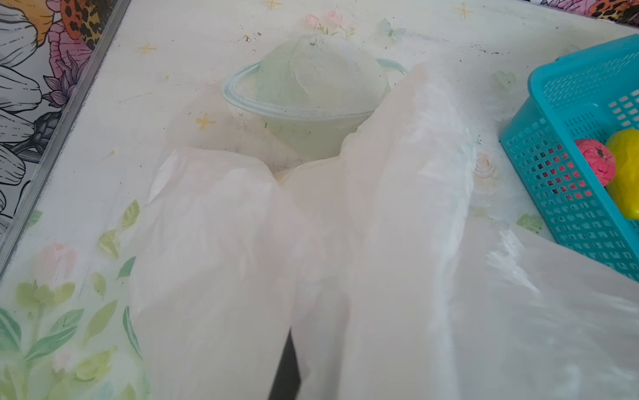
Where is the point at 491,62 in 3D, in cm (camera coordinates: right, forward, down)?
(28.0, 46.4, -21.0)

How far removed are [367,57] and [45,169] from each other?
0.47m

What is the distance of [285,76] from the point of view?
1.319ft

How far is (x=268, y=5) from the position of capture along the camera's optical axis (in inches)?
16.88

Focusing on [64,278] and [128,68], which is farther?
[128,68]

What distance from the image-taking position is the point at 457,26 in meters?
0.47

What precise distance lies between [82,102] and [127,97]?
5.5 centimetres

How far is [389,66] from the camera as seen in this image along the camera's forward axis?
43.3 cm

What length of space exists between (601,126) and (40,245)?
0.77 m

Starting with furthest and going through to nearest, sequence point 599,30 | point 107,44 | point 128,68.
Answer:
point 599,30 > point 107,44 > point 128,68

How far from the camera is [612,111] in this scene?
452 mm

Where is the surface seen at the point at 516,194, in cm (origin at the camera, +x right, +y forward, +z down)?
(26.8, 40.7, -0.9)

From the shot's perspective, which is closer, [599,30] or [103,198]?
[103,198]

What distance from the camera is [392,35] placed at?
0.45m

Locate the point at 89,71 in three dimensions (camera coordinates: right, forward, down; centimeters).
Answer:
(-34.2, 40.3, -17.8)

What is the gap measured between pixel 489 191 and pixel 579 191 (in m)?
0.09

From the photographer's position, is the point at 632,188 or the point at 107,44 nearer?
the point at 632,188

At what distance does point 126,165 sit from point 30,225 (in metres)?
0.11

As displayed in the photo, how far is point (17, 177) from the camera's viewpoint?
0.34 meters

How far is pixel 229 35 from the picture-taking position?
406 millimetres

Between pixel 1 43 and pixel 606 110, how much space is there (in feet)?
2.65

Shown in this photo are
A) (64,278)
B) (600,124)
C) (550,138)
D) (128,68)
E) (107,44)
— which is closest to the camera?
(64,278)

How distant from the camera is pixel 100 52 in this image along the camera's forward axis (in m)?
0.41
